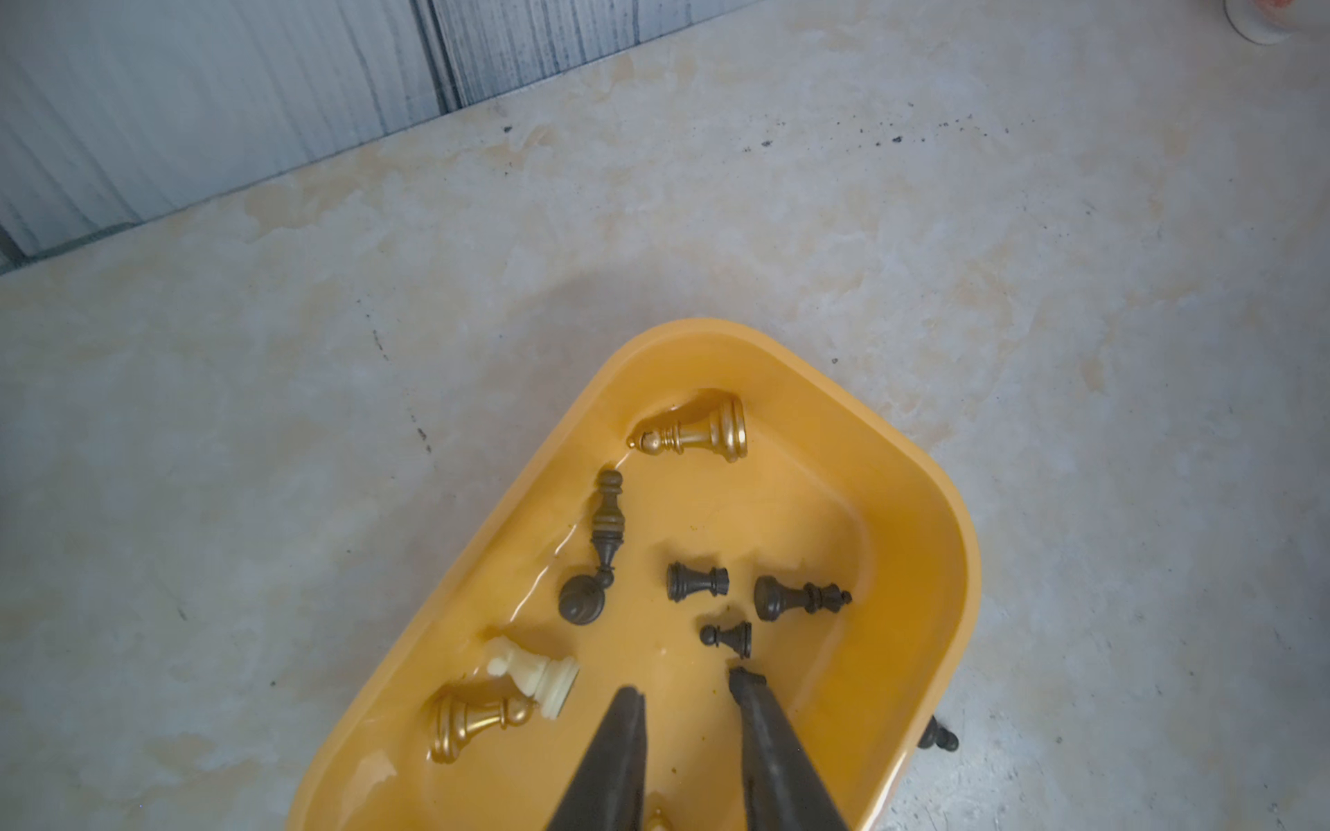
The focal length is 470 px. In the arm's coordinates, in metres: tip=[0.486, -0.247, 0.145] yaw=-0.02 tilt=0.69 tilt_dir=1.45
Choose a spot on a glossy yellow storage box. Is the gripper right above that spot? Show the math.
Glossy yellow storage box: pixel (838, 506)
Spot straight below the gripper: (654, 607)
Gap right in the picture: about 0.091 m
Gap up in the picture: about 0.045 m
Picture right, in the arm's axes = (cos(yaw), sin(yaw)) = (cos(-0.02), sin(-0.02)) = (1.000, -0.020)
Picture up, in the arm's axes = (-sin(yaw), cos(yaw)) = (0.020, 1.000)
Move = gap right * picture right + gap up * picture up = 0.091 * (1.000, -0.020) + 0.045 * (0.020, 1.000) = (0.092, 0.043) m
New position = tip + move = (0.486, -0.247) + (0.092, 0.043) = (0.578, -0.204) m
Length of the move = sqrt(0.092^2 + 0.043^2) = 0.102 m
Lined up (within 0.02 m)? 0.102 >= 0.02, so no
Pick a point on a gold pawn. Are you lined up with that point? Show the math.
Gold pawn: pixel (459, 719)
Spot straight below the gripper: (654, 607)
Gap right in the picture: about -0.080 m
Gap up in the picture: about -0.039 m
Picture right, in the arm's axes = (cos(yaw), sin(yaw)) = (cos(-0.02), sin(-0.02)) = (1.000, -0.020)
Picture up, in the arm's axes = (-sin(yaw), cos(yaw)) = (0.020, 1.000)
Move = gap right * picture right + gap up * picture up = -0.080 * (1.000, -0.020) + (-0.039) * (0.020, 1.000) = (-0.081, -0.037) m
New position = tip + move = (0.486, -0.247) + (-0.081, -0.037) = (0.405, -0.284) m
Length of the move = sqrt((-0.081)^2 + (-0.037)^2) = 0.089 m
Lined up (within 0.02 m)? 0.089 >= 0.02, so no
